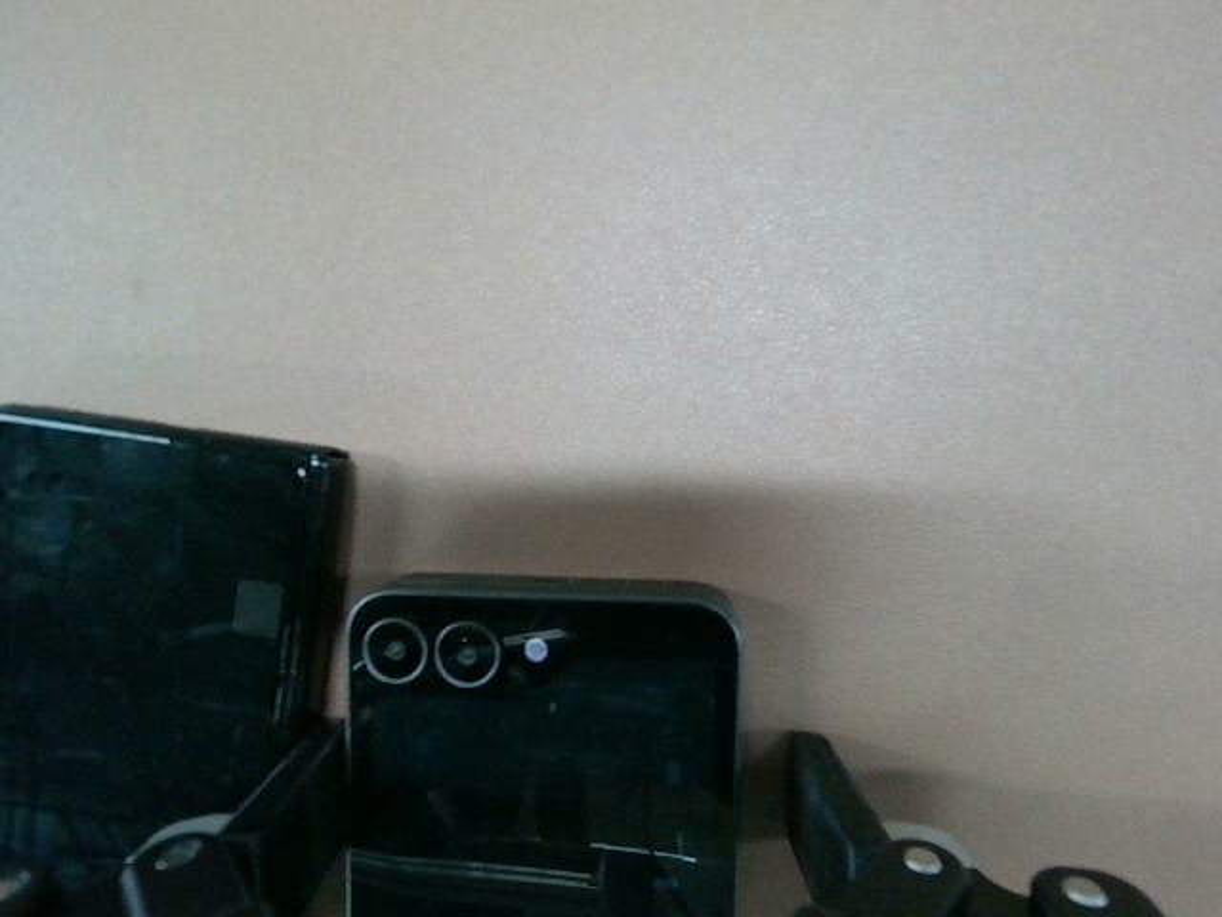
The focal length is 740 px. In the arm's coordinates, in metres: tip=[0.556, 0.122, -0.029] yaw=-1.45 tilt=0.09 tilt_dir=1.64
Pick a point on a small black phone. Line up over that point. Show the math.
Small black phone: pixel (545, 755)
Going straight down, the gripper lands at: (570, 746)
Offset right in the picture ≈ 0.002 m
Offset up in the picture ≈ 0.015 m
Picture right, in the arm's axes = (cos(yaw), sin(yaw)) = (cos(-1.45), sin(-1.45)) = (0.121, -0.993)
Picture up, in the arm's axes = (-sin(yaw), cos(yaw)) = (0.993, 0.121)
Move = offset right × picture right + offset up × picture up = 0.002 × (0.121, -0.993) + 0.015 × (0.993, 0.121) = (0.015, 0.000) m
Target = tip + move = (0.556, 0.122) + (0.015, 0.000) = (0.571, 0.122) m
Length of the move = √(0.015² + 0.000²) = 0.015 m
Lined up before the move (within 0.02 m)? 0.015 < 0.02, so yes
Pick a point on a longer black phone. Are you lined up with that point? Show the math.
Longer black phone: pixel (155, 633)
Going straight down, the gripper lands at: (570, 746)
Offset right in the picture ≈ -0.073 m
Offset up in the picture ≈ 0.034 m
Picture right, in the arm's axes = (cos(yaw), sin(yaw)) = (cos(-1.45), sin(-1.45)) = (0.121, -0.993)
Picture up, in the arm's axes = (-sin(yaw), cos(yaw)) = (0.993, 0.121)
Move = offset right × picture right + offset up × picture up = -0.073 × (0.121, -0.993) + 0.034 × (0.993, 0.121) = (0.025, 0.077) m
Target = tip + move = (0.556, 0.122) + (0.025, 0.077) = (0.581, 0.199) m
Length of the move = √(0.025² + 0.077²) = 0.081 m
Lined up (within 0.02 m)? 0.081 ≥ 0.02, so no
